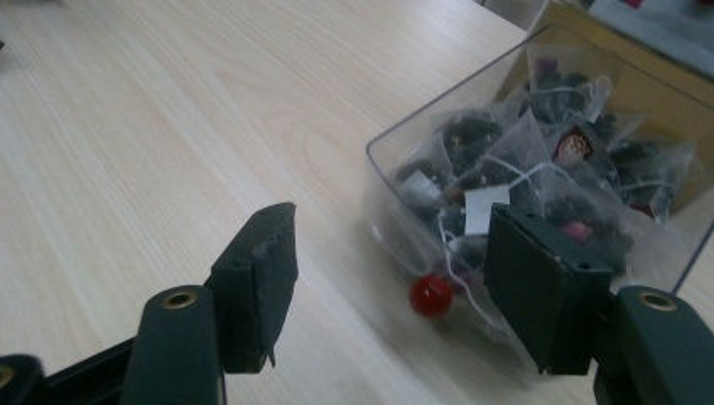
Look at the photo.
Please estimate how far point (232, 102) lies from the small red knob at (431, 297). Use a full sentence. A string stretched from point (232, 102) to the small red knob at (431, 297) would measure 18.7 cm.
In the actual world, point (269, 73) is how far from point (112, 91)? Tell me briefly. From point (269, 73) to point (112, 91) it is 10.4 cm.
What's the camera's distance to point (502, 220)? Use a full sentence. The distance between the camera and point (502, 220) comes out to 9.0 cm.
